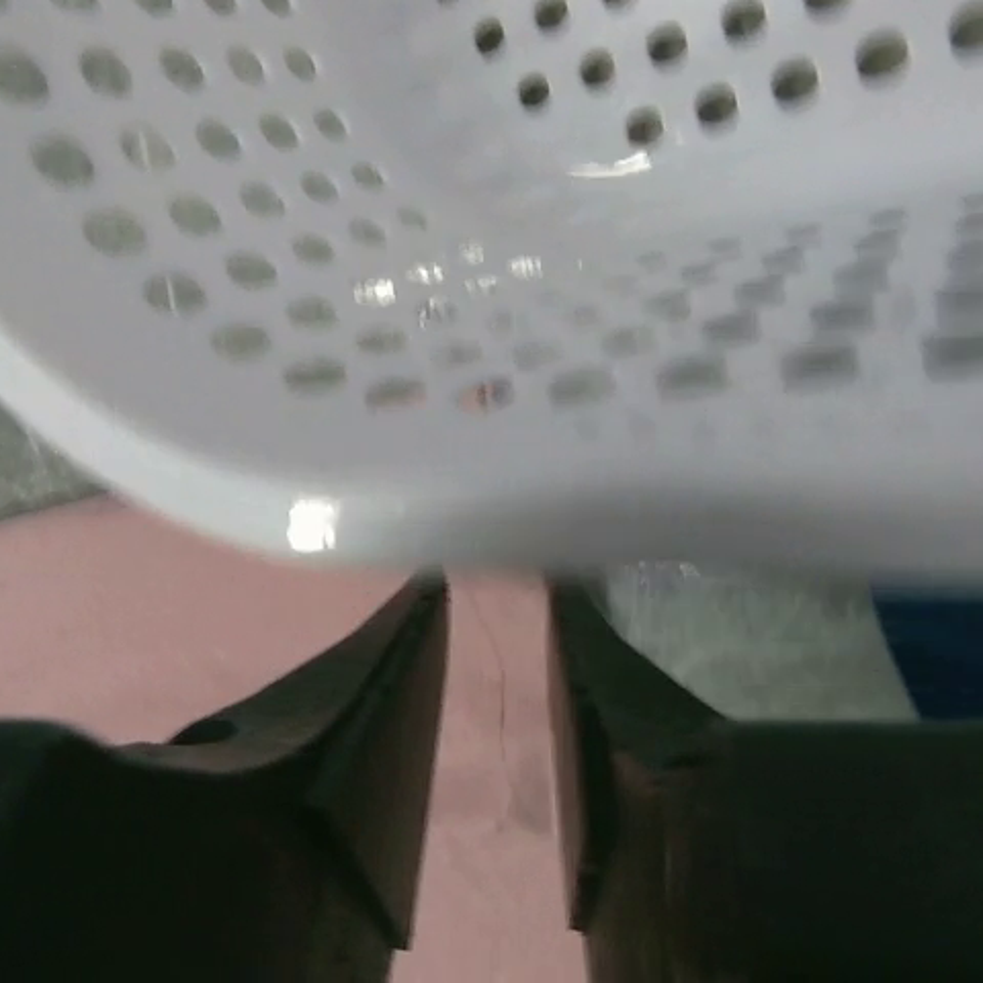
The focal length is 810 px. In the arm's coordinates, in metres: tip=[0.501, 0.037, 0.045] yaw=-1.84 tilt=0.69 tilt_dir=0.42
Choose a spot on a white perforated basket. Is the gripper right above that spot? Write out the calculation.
White perforated basket: pixel (496, 281)
Going straight down, the gripper lands at: (549, 542)
Gap right in the image: about 0.004 m
Gap up in the image: about 0.055 m
Image right, in the arm's axes = (cos(yaw), sin(yaw)) = (cos(-1.84), sin(-1.84)) = (-0.266, -0.964)
Image up, in the arm's axes = (-sin(yaw), cos(yaw)) = (0.964, -0.266)
Move = gap right * image right + gap up * image up = 0.004 * (-0.266, -0.964) + 0.055 * (0.964, -0.266) = (0.052, -0.018) m
Goal = tip + move = (0.501, 0.037) + (0.052, -0.018) = (0.553, 0.019) m
Distance to move = sqrt(0.052^2 + (-0.018)^2) = 0.055 m
Lined up (within 0.02 m)? 0.055 >= 0.02, so no
